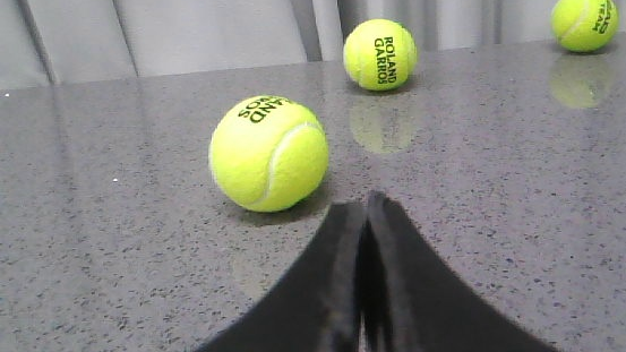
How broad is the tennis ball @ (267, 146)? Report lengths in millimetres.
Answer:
Measured across, the tennis ball @ (267, 146) comes to 67 millimetres.
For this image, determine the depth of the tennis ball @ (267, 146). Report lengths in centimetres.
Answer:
The distance between the lens and the tennis ball @ (267, 146) is 30 centimetres.
